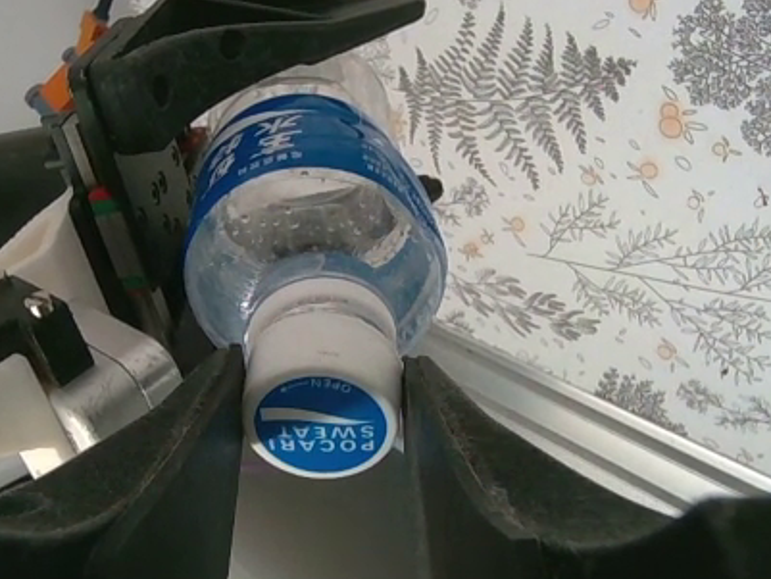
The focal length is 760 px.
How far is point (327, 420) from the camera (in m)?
0.133
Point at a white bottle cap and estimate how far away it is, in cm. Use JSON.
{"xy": [323, 370], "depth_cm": 13.0}
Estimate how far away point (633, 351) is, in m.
0.408
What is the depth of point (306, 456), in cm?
13.7
